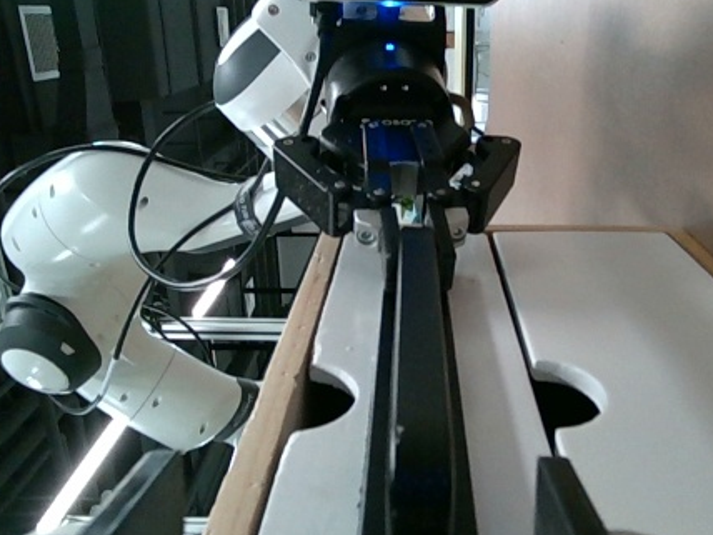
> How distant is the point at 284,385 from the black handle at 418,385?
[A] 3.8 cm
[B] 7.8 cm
B
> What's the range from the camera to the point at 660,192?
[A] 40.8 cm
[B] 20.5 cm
A
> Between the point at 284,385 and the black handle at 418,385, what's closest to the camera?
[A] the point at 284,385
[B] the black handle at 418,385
B
